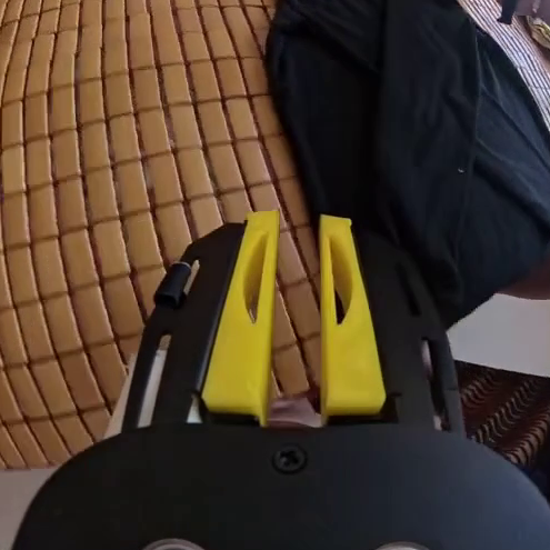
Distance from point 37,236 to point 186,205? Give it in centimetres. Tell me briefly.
My estimate is 12.3 centimeters.
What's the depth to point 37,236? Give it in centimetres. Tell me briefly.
The depth is 20.5 centimeters.
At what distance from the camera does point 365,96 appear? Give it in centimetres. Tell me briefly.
Somewhere near 28.0 centimeters.
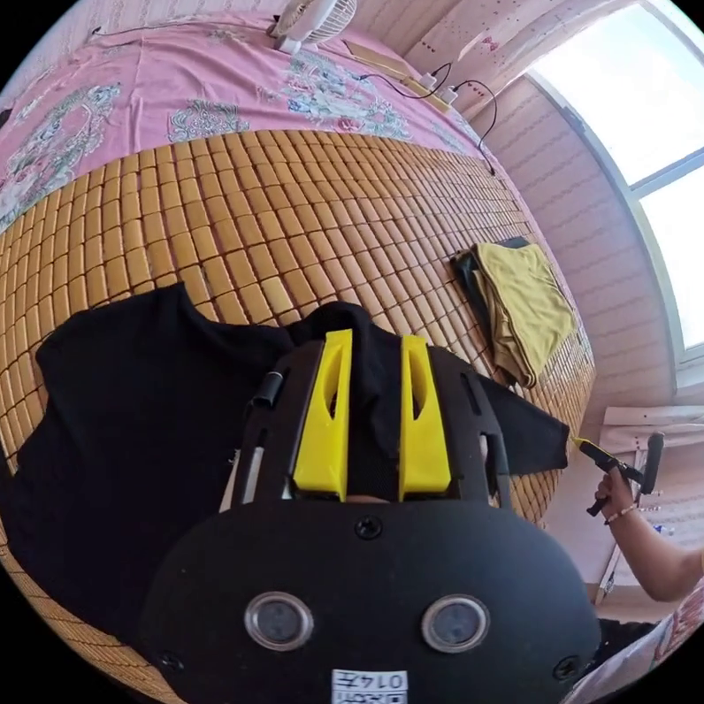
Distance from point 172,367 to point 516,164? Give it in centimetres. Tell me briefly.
My estimate is 162.7 centimeters.
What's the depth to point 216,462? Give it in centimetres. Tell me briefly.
The depth is 18.6 centimeters.
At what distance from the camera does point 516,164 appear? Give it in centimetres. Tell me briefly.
Somewhere near 91.5 centimeters.
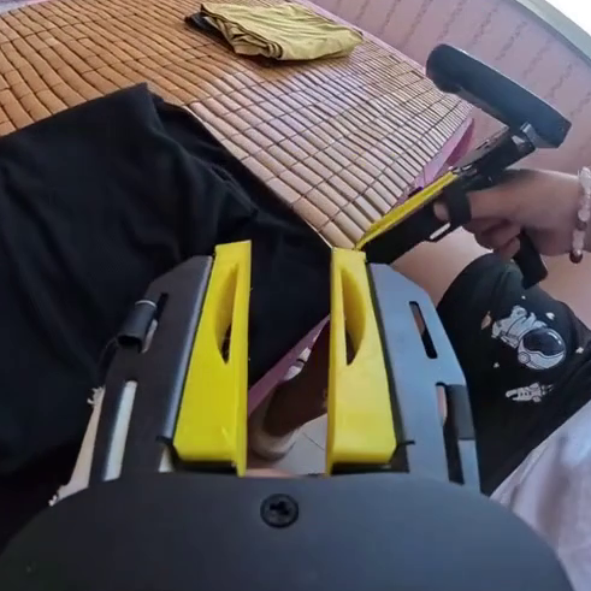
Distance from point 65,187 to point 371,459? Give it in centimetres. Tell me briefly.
My estimate is 34.0 centimeters.
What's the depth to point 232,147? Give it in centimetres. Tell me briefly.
The depth is 38.5 centimeters.
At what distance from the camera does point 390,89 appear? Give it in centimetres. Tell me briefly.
Somewhere near 64.7 centimeters.
